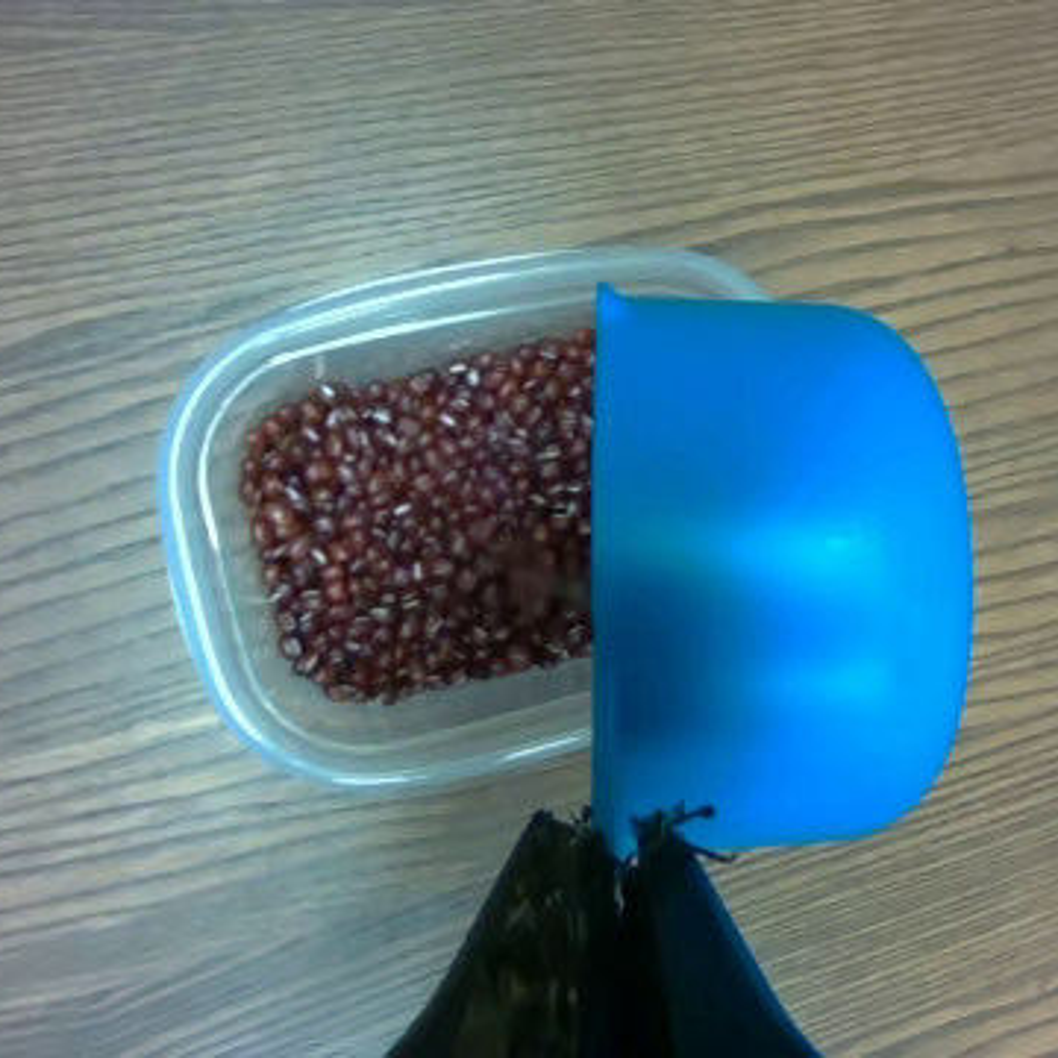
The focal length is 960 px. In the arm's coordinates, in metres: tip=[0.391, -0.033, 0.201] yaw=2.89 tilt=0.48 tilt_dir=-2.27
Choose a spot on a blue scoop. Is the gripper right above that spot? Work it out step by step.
Blue scoop: pixel (818, 718)
Going straight down, the gripper lands at: (495, 651)
Offset right in the picture ~ 0.020 m
Offset up in the picture ~ 0.015 m, after correcting for the viewing angle (in raw pixels, the point is below the landing spot)
Picture right, in the arm's axes = (cos(yaw), sin(yaw)) = (cos(2.89), sin(2.89)) = (-0.969, 0.249)
Picture up, in the arm's axes = (-sin(yaw), cos(yaw)) = (-0.249, -0.969)
Move = offset right * picture right + offset up * picture up = 0.020 * (-0.969, 0.249) + 0.015 * (-0.249, -0.969) = (-0.023, -0.010) m
Target = tip + move = (0.391, -0.033) + (-0.023, -0.010) = (0.368, -0.043) m
Distance to move = sqrt((-0.023)**2 + (-0.010)**2) = 0.025 m
Lined up (within 0.02 m)? 0.025 >= 0.02, so no
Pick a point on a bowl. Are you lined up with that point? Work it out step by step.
Bowl: pixel (386, 327)
Going straight down, the gripper lands at: (495, 651)
Offset right in the picture ~ -0.028 m
Offset up in the picture ~ 0.082 m
Picture right, in the arm's axes = (cos(yaw), sin(yaw)) = (cos(2.89), sin(2.89)) = (-0.969, 0.249)
Picture up, in the arm's axes = (-sin(yaw), cos(yaw)) = (-0.249, -0.969)
Move = offset right * picture right + offset up * picture up = -0.028 * (-0.969, 0.249) + 0.082 * (-0.249, -0.969) = (0.007, -0.086) m
Target = tip + move = (0.391, -0.033) + (0.007, -0.086) = (0.398, -0.119) m
Distance to move = sqrt(0.007**2 + (-0.086)**2) = 0.086 m
Lined up (within 0.02 m)? 0.086 >= 0.02, so no
